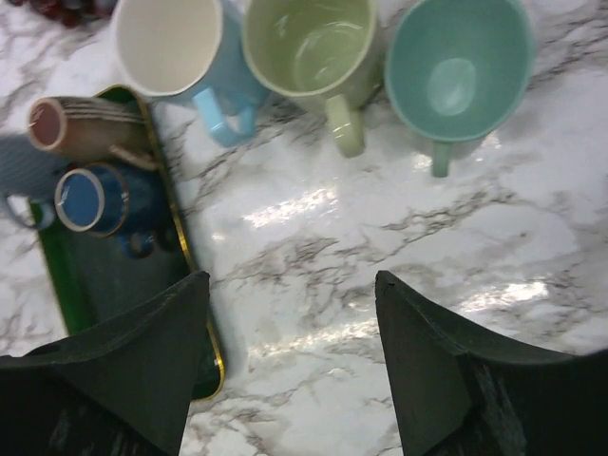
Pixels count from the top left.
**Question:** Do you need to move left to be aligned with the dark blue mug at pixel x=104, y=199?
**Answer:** yes

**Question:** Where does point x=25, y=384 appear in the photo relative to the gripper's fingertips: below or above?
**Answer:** below

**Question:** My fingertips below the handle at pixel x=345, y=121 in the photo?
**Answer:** yes

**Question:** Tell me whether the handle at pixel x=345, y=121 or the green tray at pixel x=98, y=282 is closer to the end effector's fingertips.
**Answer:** handle

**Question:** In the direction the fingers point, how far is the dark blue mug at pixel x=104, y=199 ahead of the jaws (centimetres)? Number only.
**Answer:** 13.0

